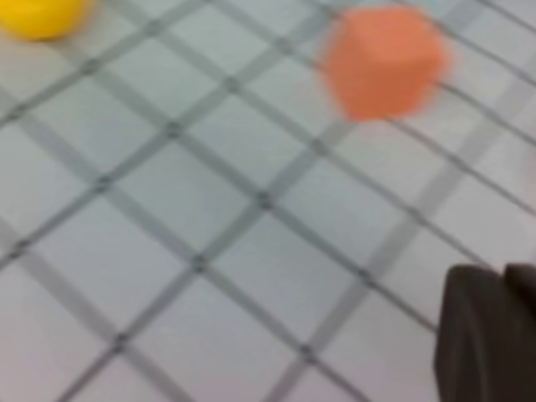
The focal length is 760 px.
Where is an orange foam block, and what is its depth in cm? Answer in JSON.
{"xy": [386, 59], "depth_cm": 30.0}
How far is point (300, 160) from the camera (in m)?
0.314
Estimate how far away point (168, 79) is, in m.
0.331
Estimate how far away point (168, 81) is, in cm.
33.0
